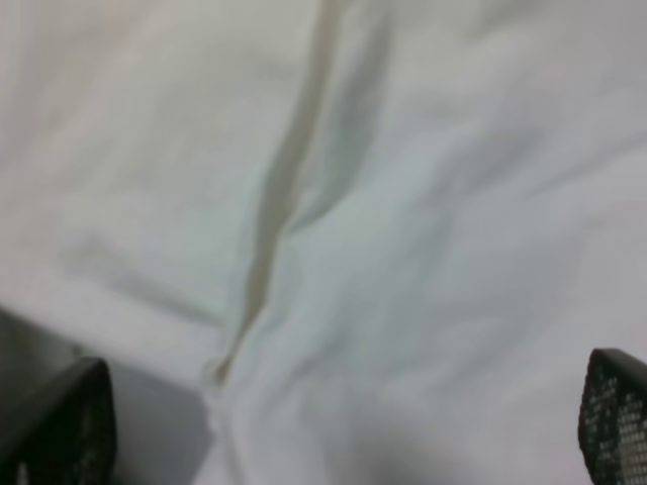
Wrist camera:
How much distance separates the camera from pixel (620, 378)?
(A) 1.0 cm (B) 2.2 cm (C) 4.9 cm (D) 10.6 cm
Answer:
(D) 10.6 cm
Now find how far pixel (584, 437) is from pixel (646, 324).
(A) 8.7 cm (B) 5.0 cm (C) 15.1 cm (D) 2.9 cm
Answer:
(A) 8.7 cm
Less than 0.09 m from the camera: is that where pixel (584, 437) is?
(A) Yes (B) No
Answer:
(B) No
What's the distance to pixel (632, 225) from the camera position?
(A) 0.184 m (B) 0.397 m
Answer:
(A) 0.184 m
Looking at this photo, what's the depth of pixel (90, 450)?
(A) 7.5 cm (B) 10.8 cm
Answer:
(B) 10.8 cm
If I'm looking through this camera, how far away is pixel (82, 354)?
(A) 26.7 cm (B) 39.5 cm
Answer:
(A) 26.7 cm
